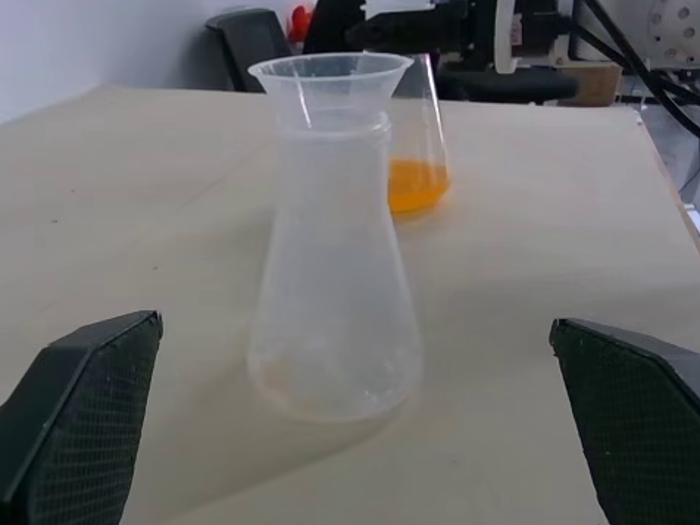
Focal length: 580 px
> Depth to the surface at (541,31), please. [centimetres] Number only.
34.8
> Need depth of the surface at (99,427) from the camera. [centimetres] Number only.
7.0
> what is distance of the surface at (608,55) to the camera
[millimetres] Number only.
344
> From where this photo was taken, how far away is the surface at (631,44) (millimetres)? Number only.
341
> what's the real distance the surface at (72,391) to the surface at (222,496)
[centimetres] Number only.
17.7
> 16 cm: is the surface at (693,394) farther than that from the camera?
No
